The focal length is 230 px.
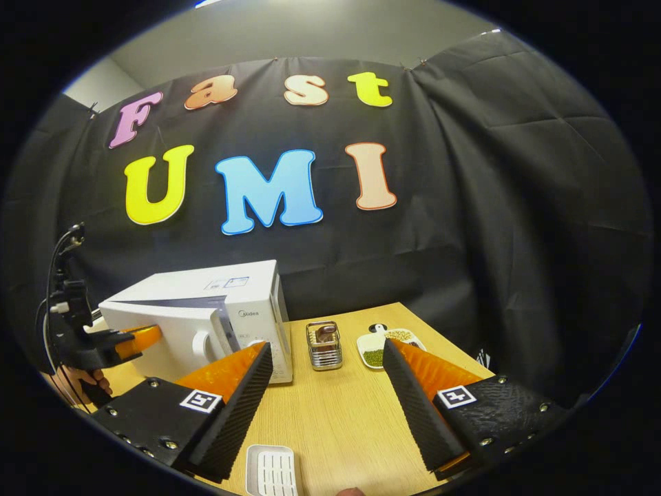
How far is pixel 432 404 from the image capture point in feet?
0.21

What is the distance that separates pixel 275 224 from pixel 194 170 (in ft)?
1.24

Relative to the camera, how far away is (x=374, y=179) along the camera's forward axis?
2.498 ft

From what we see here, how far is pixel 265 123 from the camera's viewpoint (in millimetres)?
668

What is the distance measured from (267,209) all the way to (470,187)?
756 millimetres

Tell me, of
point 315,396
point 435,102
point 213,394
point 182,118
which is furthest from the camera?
point 435,102

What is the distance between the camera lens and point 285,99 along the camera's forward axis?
67.3cm

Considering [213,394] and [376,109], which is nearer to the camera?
[213,394]

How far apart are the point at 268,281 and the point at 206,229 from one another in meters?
0.39

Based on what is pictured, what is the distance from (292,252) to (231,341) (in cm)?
42.6

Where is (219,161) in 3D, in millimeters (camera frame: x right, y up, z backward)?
(-381, 343, -644)

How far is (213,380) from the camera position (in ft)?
0.27

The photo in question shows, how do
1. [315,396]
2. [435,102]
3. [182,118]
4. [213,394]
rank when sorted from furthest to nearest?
[435,102] > [182,118] > [315,396] > [213,394]

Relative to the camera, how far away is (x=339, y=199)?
74.3 cm

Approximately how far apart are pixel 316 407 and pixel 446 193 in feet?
2.93

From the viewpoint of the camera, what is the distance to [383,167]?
0.77 metres

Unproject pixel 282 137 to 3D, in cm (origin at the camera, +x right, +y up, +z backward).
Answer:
(-16.8, 45.0, -68.7)

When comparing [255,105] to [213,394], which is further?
[255,105]

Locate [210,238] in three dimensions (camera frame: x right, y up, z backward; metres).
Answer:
(-0.400, 0.040, -0.658)

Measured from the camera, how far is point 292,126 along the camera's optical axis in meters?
0.69

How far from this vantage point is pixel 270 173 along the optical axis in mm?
689

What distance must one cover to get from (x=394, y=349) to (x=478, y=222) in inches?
30.91

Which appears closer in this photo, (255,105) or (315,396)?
(315,396)
